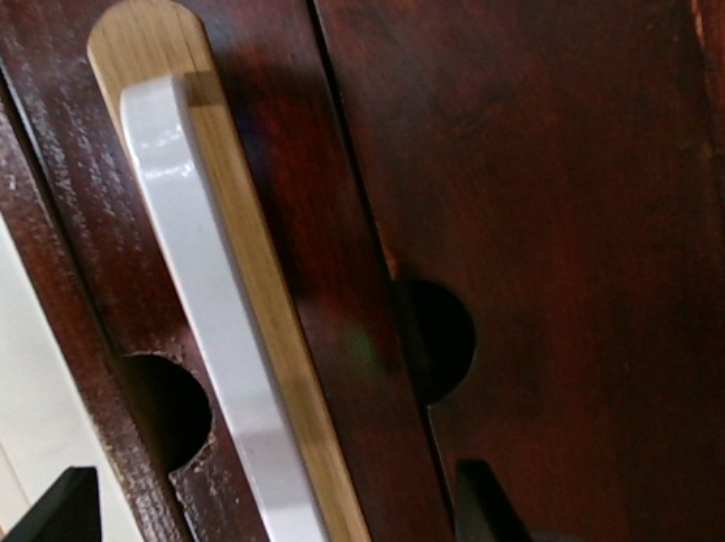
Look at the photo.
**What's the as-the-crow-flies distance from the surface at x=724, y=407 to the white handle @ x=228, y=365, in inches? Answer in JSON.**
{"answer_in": 6.3}

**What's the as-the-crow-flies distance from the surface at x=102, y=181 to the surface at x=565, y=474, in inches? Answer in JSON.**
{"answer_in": 6.6}

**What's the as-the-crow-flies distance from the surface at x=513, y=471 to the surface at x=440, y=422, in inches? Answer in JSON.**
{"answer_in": 1.2}

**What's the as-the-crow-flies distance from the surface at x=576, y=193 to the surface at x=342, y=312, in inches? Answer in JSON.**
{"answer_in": 2.9}

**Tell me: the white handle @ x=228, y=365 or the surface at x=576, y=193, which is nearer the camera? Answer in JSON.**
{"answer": "white handle @ x=228, y=365"}

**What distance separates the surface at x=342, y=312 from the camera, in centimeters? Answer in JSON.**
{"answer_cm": 17.7}

